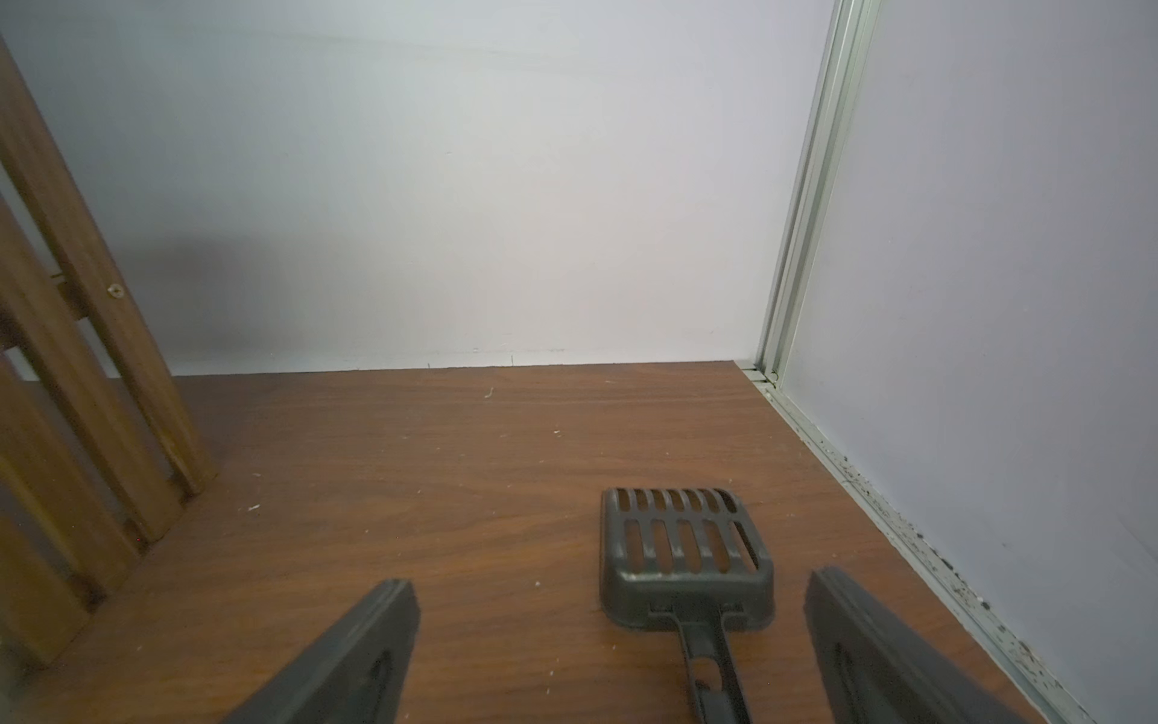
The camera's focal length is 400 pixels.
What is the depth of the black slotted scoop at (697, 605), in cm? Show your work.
True size ~ 9.0 cm
Endpoints: (602, 605), (773, 606)
Size in pixels = sqrt((773 - 602)**2 + (606 - 605)**2) = 171 px
Distance from the camera = focal length * true size / size in pixels = 400 * 9.0 / 171 = 21.1 cm
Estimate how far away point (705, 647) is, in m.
0.202
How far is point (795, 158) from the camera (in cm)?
46.5
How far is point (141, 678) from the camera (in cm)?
20.0
